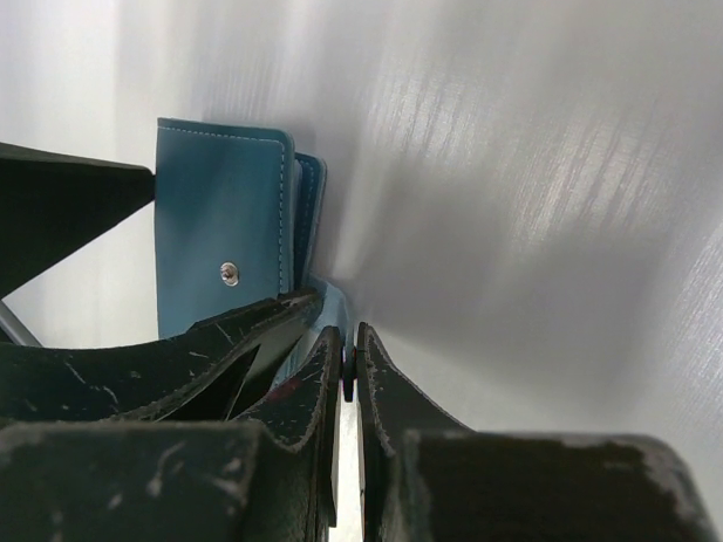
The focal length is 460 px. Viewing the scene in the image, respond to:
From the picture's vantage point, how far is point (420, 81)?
0.131 m

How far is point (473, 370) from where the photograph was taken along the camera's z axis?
0.136m

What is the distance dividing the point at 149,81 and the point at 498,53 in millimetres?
163

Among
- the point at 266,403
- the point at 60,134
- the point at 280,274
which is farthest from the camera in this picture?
the point at 60,134

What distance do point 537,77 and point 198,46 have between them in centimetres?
13.8

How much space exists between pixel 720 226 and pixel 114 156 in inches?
10.00

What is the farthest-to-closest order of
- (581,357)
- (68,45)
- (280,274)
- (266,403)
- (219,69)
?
(68,45) → (219,69) → (280,274) → (581,357) → (266,403)

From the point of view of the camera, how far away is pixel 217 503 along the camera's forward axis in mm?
30

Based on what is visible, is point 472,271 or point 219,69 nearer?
point 472,271

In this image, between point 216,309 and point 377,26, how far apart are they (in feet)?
0.368

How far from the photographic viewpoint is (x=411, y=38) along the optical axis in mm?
130

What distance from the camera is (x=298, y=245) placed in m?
0.160

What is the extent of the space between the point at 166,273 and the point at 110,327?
0.116m

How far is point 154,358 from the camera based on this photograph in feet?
0.300

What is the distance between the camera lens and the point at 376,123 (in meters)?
0.142

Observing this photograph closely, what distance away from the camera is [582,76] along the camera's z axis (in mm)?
107

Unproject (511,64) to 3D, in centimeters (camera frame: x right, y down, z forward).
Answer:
(3.8, -5.2, 11.6)

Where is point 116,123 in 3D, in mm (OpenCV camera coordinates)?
(-124, -75, 231)

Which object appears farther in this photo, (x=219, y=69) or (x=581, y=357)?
(x=219, y=69)

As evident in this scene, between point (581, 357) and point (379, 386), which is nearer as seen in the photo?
point (379, 386)

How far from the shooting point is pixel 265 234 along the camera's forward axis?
15.2 centimetres

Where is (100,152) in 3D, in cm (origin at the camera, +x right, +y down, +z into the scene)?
(-14.1, -6.4, 24.6)

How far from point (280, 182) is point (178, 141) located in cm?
5.5
